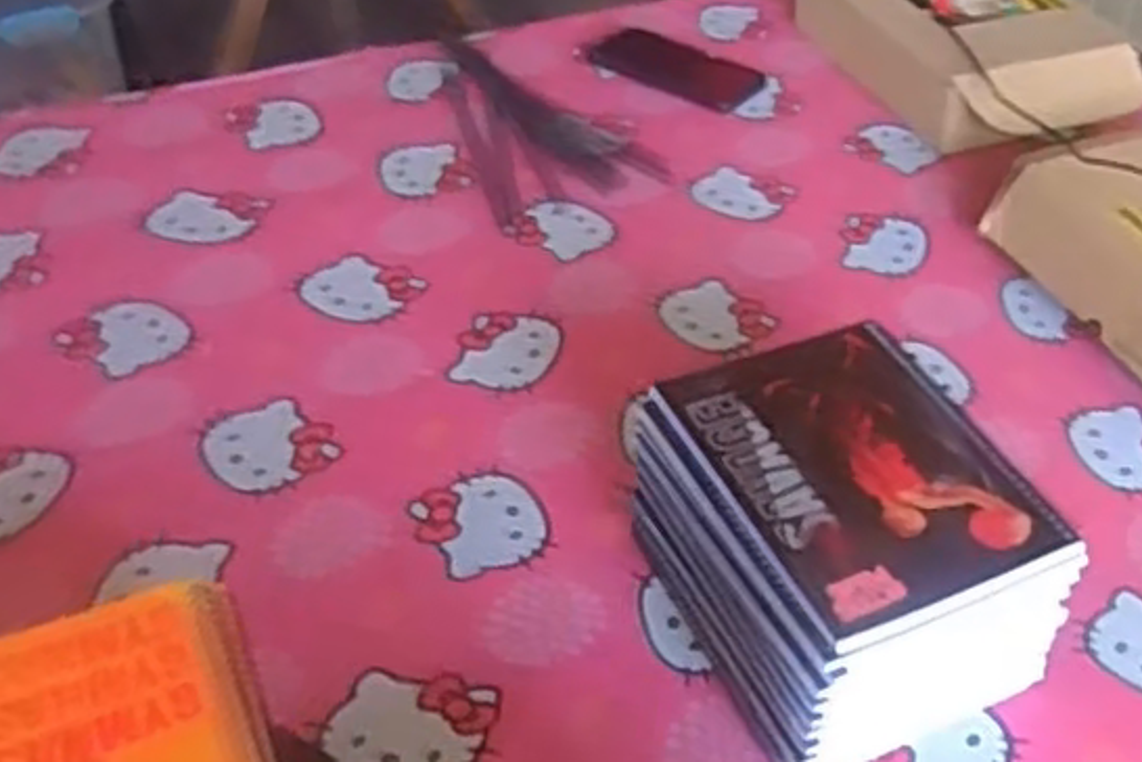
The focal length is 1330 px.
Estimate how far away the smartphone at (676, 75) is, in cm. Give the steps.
Edge pixels: (599, 39), (754, 95)
Actual span across the view ≈ 15.6 cm
Apparent span = sqrt((754 - 599)^2 + (95 - 39)^2) = 165 px
Distance = focal length * actual span / apparent span = 1330 * 15.6 / 165 = 125.7 cm
